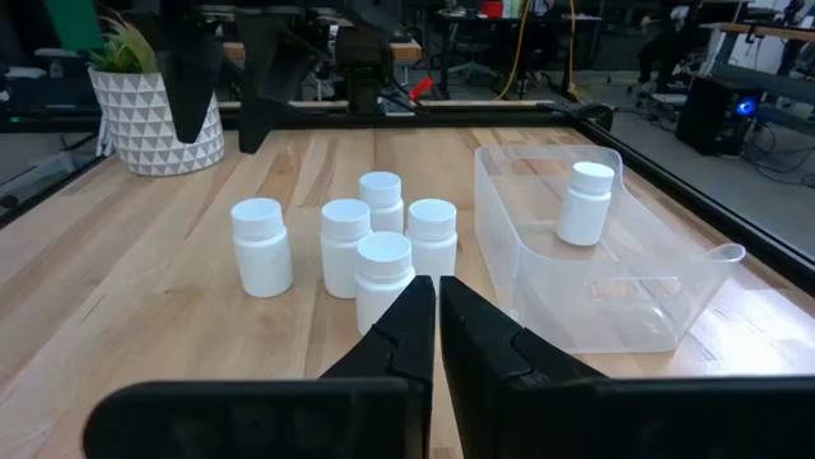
Which side of the outer bottle at (x=259, y=228), left or right from the camera's view, can a gripper come in from sideways with no risk of bumping the cap at (x=431, y=212)? left
Were the cap at (x=431, y=212) swapped with the outer bottle at (x=259, y=228), would the cap at (x=431, y=212) move toward the left side of the frame? yes
